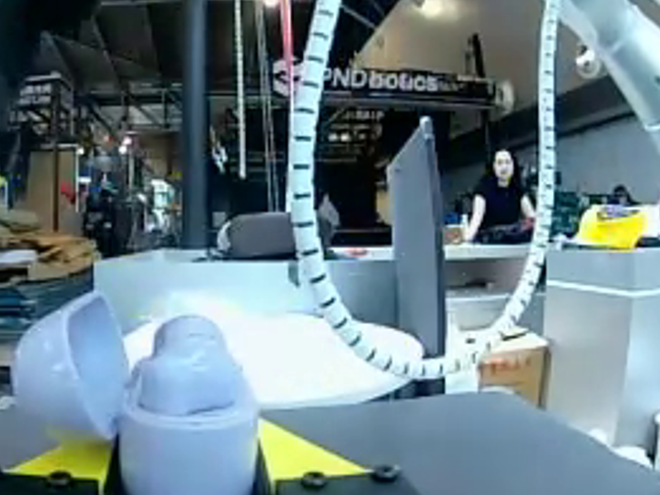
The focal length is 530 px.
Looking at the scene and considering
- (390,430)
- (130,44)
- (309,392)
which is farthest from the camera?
(130,44)

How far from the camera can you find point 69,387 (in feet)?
0.238

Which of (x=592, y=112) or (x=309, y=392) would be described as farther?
(x=592, y=112)

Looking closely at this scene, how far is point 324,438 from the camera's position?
1.813 ft

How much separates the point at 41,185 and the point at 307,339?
439.2 cm

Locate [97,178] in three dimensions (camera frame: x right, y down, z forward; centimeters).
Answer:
(-226.6, -68.7, 484.0)

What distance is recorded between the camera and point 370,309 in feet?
4.913

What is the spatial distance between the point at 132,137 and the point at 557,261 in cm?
436.6

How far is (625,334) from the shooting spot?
6.162 feet

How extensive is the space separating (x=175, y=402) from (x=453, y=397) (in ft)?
2.189

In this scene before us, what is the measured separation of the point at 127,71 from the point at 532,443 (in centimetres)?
561.8

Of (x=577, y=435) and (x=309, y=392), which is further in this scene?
(x=309, y=392)

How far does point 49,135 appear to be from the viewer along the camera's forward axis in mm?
4721

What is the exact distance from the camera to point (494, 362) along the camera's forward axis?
7.801 feet

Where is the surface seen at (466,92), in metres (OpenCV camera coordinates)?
(1.457, -1.535, 5.186)

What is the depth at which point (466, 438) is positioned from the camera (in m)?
0.545

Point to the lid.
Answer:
[67, 367]

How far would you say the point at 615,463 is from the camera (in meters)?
0.445
